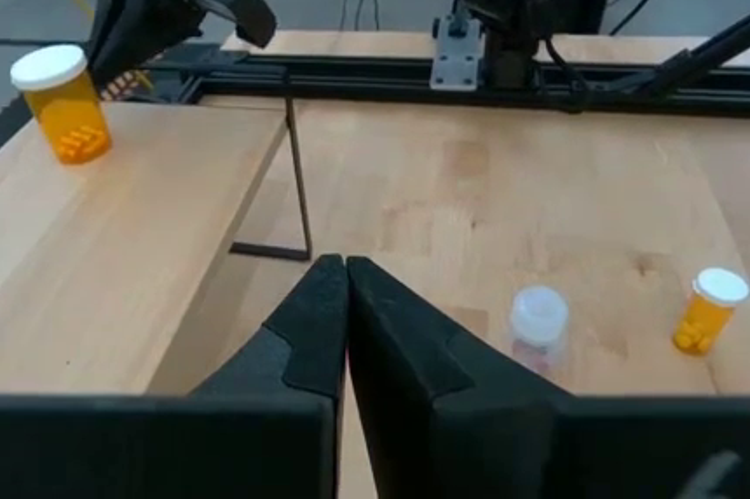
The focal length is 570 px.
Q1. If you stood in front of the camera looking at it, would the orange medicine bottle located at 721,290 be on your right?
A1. no

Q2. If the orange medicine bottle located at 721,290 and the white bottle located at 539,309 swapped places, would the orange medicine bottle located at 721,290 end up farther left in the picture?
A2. yes

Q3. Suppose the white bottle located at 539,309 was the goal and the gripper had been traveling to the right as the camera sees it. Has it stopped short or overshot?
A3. stopped short

